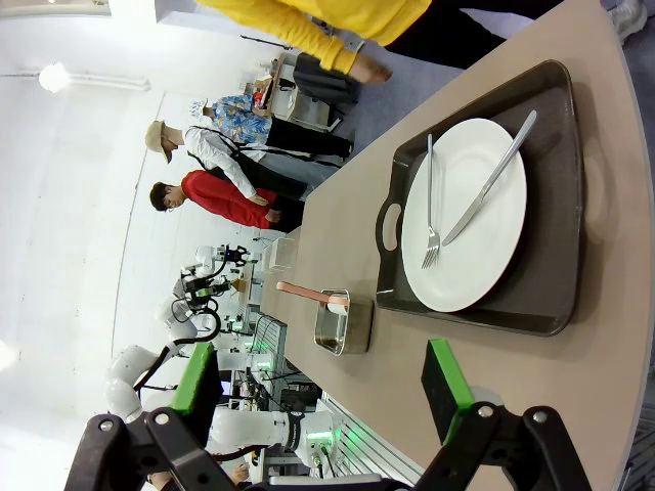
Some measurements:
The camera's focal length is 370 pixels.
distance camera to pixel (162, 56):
3630 millimetres.
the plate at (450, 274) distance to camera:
469 millimetres.
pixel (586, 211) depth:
297 millimetres.
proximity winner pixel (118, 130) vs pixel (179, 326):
Pixel (179, 326).
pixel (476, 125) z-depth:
445 millimetres.
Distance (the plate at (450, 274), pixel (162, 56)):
4449 millimetres.
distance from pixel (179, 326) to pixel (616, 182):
1290 millimetres.
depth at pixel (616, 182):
264 millimetres.
